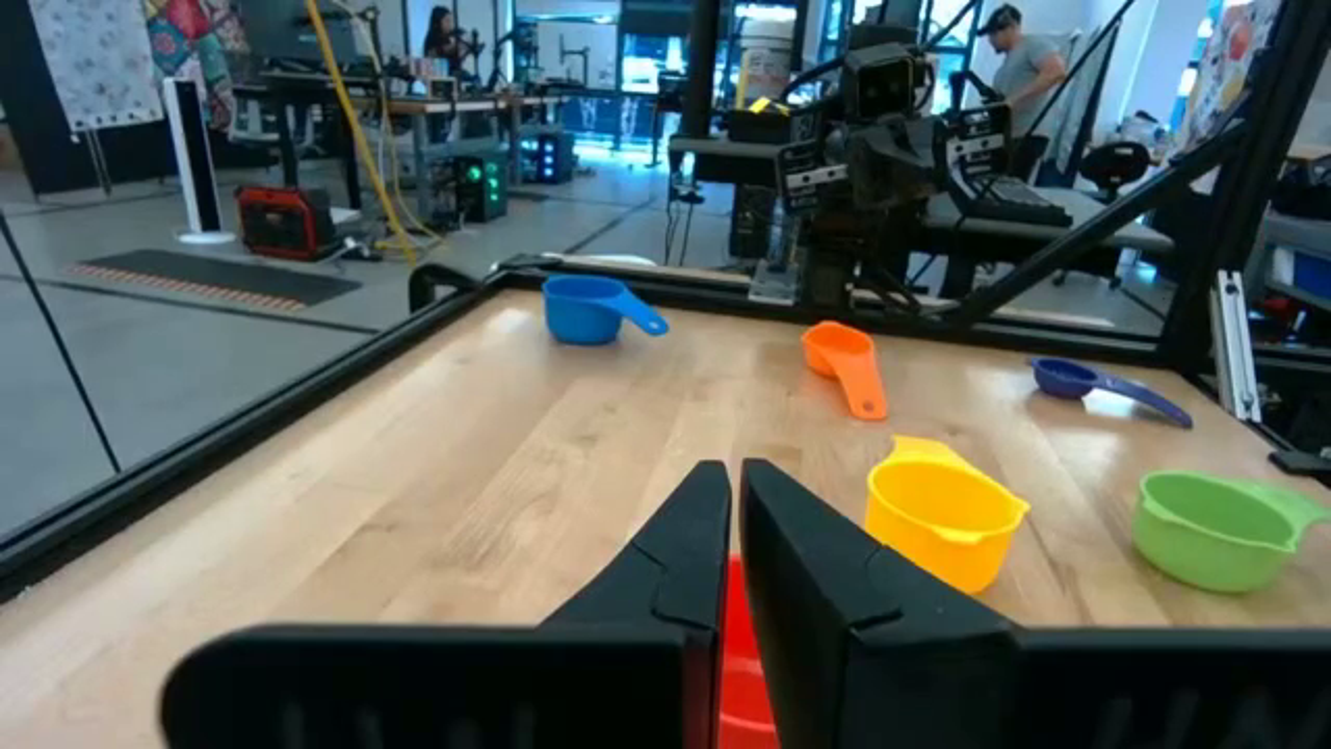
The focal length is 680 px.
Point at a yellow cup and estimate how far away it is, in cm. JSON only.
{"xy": [922, 527], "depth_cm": 33.1}
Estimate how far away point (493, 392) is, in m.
0.538
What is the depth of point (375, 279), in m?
3.695
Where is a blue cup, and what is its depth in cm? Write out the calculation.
Location: (589, 300)
Edge pixels: (545, 311), (654, 311)
Span in the image = 654 - 545 = 109 px
Actual span ≈ 10.5 cm
Distance from the camera = focal length * actual span / span in the image = 680 * 10.5 / 109 = 65.5 cm
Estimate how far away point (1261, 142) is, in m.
0.577
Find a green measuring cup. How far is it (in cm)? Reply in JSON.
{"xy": [1194, 529], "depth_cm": 35.2}
